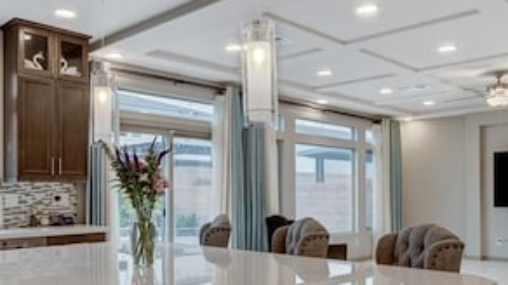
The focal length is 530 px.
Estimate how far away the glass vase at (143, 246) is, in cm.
266.6
